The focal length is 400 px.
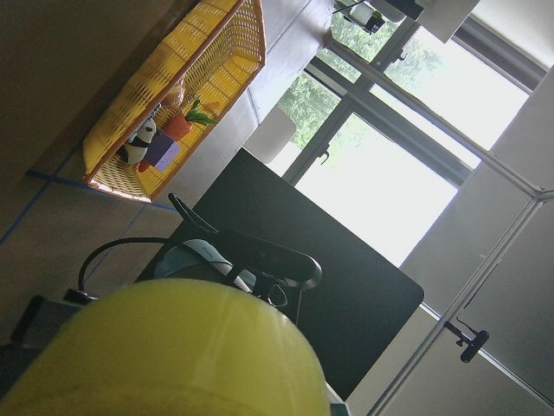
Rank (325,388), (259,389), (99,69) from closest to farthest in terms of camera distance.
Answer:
(259,389)
(325,388)
(99,69)

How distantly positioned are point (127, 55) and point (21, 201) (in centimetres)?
26.6

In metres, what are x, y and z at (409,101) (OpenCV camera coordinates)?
(0.461, -0.380, 1.412)

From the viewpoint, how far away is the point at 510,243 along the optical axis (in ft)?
4.64

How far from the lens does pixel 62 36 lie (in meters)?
0.46

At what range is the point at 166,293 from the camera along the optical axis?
135mm

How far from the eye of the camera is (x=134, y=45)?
0.58m

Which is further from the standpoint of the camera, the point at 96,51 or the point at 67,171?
the point at 67,171

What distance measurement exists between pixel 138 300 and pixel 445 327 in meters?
1.50

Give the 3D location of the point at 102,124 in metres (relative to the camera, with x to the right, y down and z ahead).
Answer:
(-0.265, -0.131, 0.611)

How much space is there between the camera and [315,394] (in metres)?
0.13

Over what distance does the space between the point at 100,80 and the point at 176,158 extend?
0.29 m

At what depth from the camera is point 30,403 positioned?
103 millimetres

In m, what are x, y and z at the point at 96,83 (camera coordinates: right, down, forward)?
(-0.254, -0.178, 0.564)

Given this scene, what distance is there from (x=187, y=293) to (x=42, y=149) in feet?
1.73

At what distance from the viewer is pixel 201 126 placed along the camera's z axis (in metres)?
0.86

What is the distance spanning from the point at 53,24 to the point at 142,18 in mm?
144

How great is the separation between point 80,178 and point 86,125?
4.86 inches

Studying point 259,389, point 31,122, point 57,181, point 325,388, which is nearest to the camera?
point 259,389

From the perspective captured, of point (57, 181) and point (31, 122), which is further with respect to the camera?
point (57, 181)

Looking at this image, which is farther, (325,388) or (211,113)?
(211,113)

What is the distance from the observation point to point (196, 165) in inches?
45.92

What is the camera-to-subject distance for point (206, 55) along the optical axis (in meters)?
0.76
